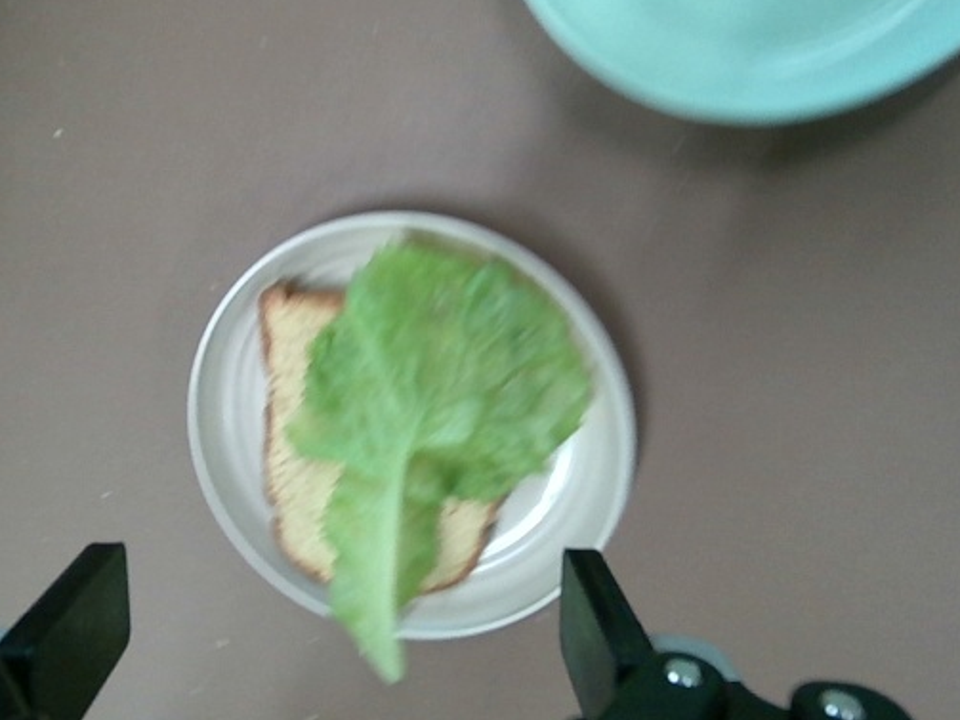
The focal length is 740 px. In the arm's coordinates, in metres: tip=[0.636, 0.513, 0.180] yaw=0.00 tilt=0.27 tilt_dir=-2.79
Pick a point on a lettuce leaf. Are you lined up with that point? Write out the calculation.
Lettuce leaf: pixel (449, 382)
Going straight down, the gripper lands at: (459, 372)
Offset right in the picture ≈ -0.004 m
Offset up in the picture ≈ -0.004 m
Picture right, in the arm's axes = (cos(yaw), sin(yaw)) = (cos(0.00), sin(0.00)) = (1.000, 0.000)
Picture up, in the arm's axes = (-sin(yaw), cos(yaw)) = (0.000, 1.000)
Move = offset right * picture right + offset up * picture up = -0.004 * (1.000, 0.000) + (-0.004) * (0.000, 1.000) = (-0.004, -0.004) m
Goal = tip + move = (0.636, 0.513) + (-0.004, -0.004) = (0.632, 0.509) m
Length of the move = sqrt((-0.004)^2 + (-0.004)^2) = 0.006 m
Lined up (within 0.02 m)? 0.006 < 0.02, so yes
